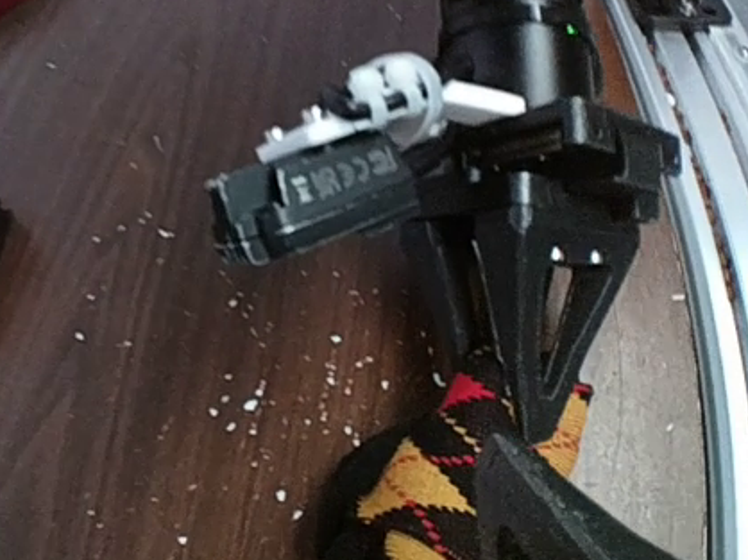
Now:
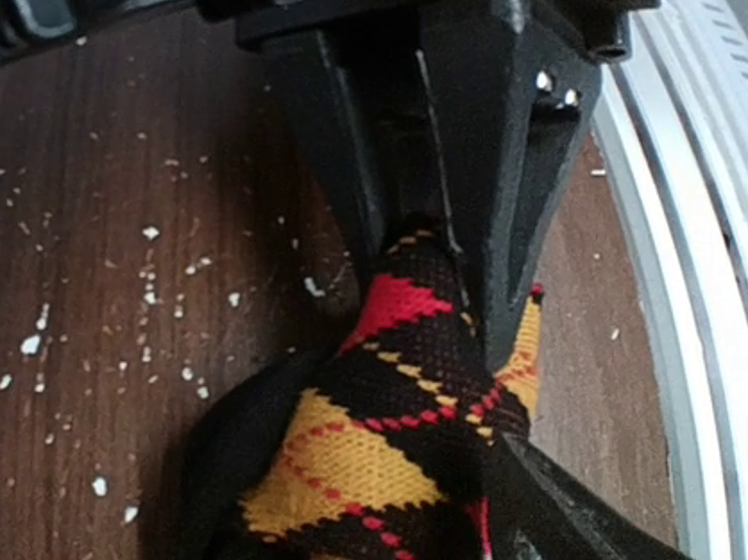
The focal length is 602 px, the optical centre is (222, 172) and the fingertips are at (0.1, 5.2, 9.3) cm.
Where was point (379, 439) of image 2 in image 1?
[435, 468]
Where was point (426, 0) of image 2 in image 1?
[478, 211]
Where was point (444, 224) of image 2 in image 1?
[495, 344]
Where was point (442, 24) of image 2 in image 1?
[485, 226]
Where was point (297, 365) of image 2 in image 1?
[405, 425]
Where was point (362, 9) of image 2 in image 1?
[446, 213]
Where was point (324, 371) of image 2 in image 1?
[417, 428]
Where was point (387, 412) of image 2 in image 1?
[444, 453]
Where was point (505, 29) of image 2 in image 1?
[515, 232]
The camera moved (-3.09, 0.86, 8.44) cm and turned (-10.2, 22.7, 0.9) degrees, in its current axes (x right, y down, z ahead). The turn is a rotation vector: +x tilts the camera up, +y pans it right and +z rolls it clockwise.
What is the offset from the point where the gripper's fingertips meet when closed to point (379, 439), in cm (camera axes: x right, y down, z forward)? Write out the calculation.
In image 1: (435, 468)
Lens distortion: too large to triangulate
Depth ~ 9.7 cm
Right of the camera ~ 2.8 cm
Down from the camera ~ 4.7 cm
Offset = (right, down, depth) - fingertips = (2.8, 4.7, 9.7) - (0.1, 5.2, 9.3) = (2.7, -0.5, 0.4) cm
Would closing now pinch that exact spot? maybe
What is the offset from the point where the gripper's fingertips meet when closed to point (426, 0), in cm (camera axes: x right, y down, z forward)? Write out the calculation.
In image 1: (478, 211)
Lens distortion: significant, but it mostly cancels in the depth
Without the rotation = (478, 211) rotated by (10.2, -22.7, -0.9) degrees = (225, 101)
Parallax in x = 225 - 426 = -201 px
Pixels from centre = 225 - 222 = 3 px
Depth = (focal length * move right - pixels from centre * move ahead) / parallax = (602 * (-3.09) - 3 * 8.44) / (-201) = (-1860.18 - 25.32) / (-201) = -1885.5 / (-201) = 9.4 cm
Right of the camera ~ 3.4 cm
Down from the camera ~ -2.9 cm
Offset = (right, down, depth) - fingertips = (3.4, -2.9, 9.4) - (0.1, 5.2, 9.3) = (3.3, -8.1, 0.1) cm
Would closing now pinch that exact spot? no
